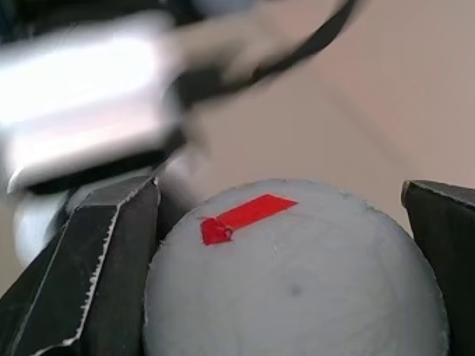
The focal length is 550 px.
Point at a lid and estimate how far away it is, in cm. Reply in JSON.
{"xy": [296, 314], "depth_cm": 7.7}
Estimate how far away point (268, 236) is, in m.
0.087
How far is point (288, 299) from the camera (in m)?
0.078
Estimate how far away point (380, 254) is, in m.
0.084
